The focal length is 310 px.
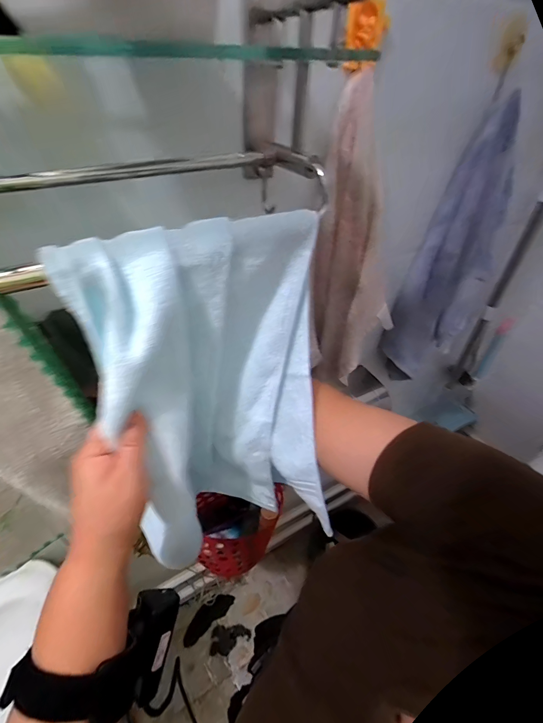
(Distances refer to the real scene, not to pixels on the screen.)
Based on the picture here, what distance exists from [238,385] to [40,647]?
23.4 centimetres

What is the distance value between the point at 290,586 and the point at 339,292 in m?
1.201

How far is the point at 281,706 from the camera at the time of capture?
0.225 meters

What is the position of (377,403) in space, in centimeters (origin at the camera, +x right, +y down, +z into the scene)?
(23.4, 9.3, 67.9)

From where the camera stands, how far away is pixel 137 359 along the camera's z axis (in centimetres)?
21.2

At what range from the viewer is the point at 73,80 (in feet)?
0.804

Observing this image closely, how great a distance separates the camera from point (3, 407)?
0.777 ft

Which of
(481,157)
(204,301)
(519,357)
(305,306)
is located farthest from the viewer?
(519,357)

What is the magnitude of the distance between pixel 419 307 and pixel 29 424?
2.074ft

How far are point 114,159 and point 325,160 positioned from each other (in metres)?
0.227

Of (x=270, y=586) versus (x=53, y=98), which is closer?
(x=53, y=98)

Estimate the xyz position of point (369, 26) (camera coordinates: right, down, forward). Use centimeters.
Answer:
(9.8, -33.3, 30.5)

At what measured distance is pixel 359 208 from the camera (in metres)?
0.389

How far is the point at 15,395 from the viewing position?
0.239m

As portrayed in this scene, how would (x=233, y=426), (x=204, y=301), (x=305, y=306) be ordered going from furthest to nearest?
(x=233, y=426), (x=305, y=306), (x=204, y=301)

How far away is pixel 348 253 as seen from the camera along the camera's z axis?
419 mm

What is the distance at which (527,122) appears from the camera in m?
0.400

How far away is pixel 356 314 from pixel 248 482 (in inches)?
11.15

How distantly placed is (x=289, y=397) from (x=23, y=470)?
0.248 metres

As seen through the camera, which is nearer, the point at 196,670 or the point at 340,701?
the point at 340,701

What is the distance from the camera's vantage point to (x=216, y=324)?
0.267 m

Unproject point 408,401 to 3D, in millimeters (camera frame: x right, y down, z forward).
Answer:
(508, 148, 1141)

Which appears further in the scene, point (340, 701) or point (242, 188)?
point (242, 188)
